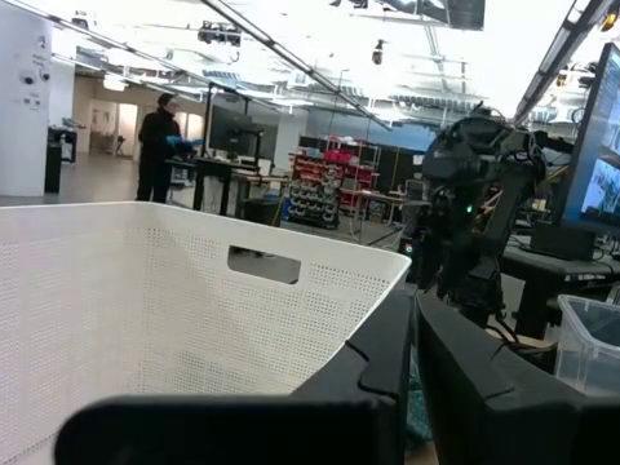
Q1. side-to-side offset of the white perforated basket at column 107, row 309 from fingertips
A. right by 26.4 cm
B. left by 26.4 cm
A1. B

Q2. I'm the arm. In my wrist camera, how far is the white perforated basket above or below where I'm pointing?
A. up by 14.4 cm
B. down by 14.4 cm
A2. B

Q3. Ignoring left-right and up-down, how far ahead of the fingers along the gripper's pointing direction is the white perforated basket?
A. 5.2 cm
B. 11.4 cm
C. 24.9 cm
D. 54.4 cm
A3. C

